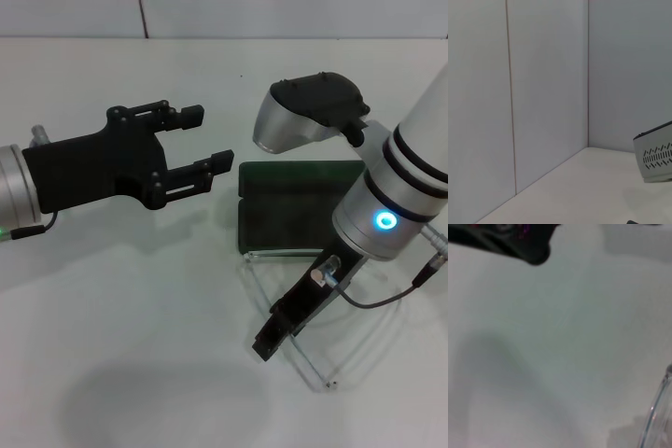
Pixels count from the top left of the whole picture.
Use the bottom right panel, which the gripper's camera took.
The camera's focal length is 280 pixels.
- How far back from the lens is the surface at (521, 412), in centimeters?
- 24.7 centimeters
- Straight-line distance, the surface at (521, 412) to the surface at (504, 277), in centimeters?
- 13.1 centimeters
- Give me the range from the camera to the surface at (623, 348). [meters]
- 0.218 meters
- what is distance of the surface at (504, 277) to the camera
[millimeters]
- 280 millimeters
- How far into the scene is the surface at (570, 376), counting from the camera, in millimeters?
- 233 millimeters
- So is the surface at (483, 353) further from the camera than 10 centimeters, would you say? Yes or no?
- Yes
